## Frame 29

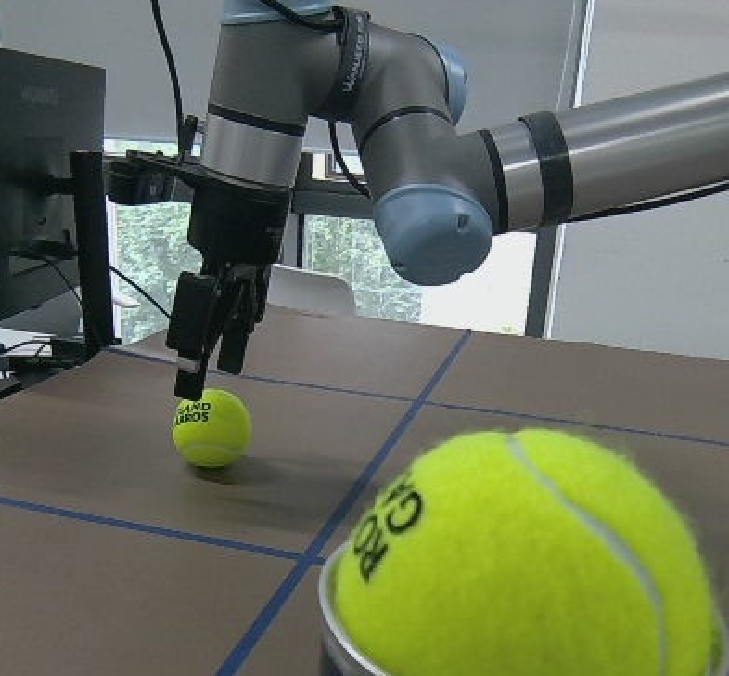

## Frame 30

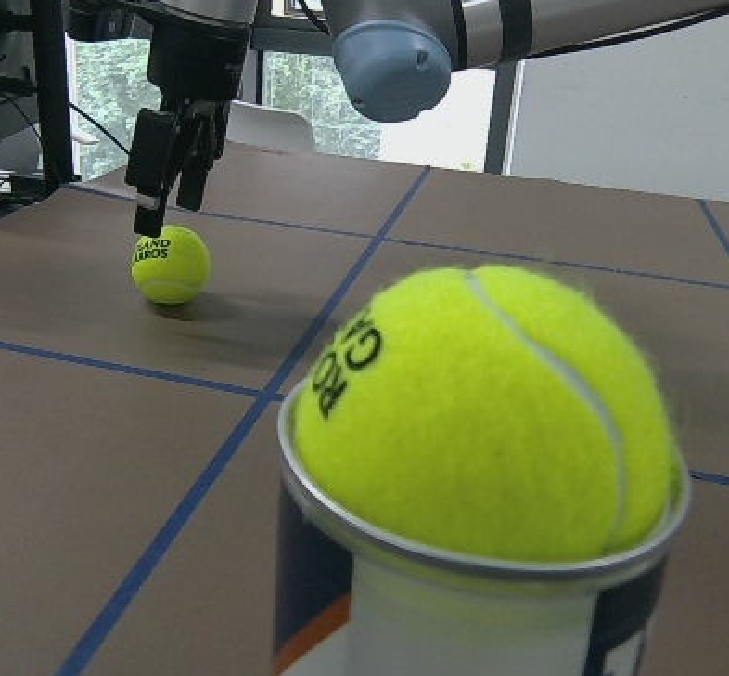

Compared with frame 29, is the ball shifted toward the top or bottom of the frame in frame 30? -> Top.
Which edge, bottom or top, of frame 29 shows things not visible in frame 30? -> Top.
